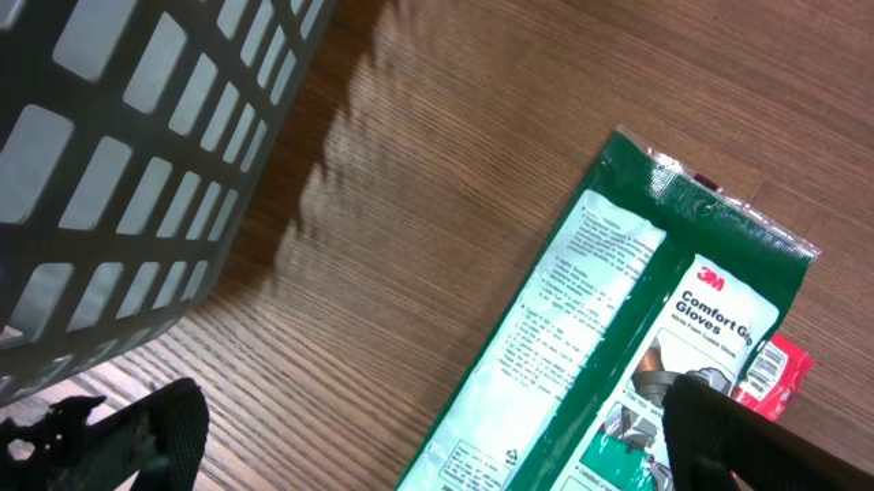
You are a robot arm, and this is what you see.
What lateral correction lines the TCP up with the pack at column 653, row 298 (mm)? 119 mm to the right
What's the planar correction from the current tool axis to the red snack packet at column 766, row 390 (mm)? 186 mm to the right, 110 mm down
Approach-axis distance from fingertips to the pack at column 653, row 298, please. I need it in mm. Approximately 136 mm
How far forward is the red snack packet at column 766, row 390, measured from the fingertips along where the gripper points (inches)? Approximately 4.6 in
